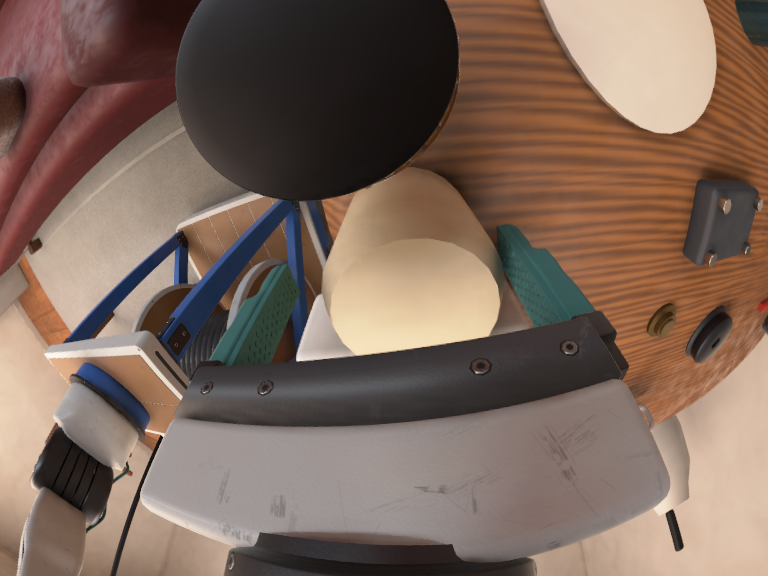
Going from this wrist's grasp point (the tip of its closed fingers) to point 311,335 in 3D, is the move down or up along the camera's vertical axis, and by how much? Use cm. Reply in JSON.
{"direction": "down", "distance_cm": 4.8}

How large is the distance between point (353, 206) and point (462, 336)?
9.1 centimetres

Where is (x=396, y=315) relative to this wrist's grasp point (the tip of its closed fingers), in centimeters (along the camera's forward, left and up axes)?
(-2.3, -0.2, -2.6)

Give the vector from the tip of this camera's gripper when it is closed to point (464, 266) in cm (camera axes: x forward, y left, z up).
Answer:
(-3.9, -2.8, -0.6)

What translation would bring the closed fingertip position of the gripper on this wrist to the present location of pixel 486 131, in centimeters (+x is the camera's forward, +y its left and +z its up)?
(1.6, -6.4, 8.9)

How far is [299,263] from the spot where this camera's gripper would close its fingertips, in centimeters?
70.1

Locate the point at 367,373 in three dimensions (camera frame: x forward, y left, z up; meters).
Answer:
(0.063, 0.004, -0.019)

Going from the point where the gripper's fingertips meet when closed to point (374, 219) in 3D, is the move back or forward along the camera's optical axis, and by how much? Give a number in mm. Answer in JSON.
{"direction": "back", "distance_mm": 35}

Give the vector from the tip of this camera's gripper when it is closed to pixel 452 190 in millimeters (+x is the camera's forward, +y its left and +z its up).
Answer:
(11, -36, 43)

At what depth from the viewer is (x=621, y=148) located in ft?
0.52

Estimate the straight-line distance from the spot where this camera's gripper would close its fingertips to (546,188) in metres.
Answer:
0.14

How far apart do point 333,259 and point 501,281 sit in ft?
0.25

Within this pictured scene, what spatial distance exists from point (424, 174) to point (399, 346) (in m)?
0.10

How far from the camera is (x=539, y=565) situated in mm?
1952

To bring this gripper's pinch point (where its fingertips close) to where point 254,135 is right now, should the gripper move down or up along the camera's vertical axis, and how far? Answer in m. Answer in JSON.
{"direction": "up", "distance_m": 0.025}

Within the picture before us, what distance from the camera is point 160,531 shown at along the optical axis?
2.55 metres

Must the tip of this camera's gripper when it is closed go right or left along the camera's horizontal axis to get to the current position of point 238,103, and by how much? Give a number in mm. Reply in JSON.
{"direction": "left", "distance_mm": 41}

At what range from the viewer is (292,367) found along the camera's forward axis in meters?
0.07

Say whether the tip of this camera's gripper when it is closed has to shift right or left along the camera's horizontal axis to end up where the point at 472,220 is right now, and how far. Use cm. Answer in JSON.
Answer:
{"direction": "right", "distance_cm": 3.5}

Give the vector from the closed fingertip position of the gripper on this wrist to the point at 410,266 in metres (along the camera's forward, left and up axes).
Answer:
(-0.038, -0.006, -0.006)
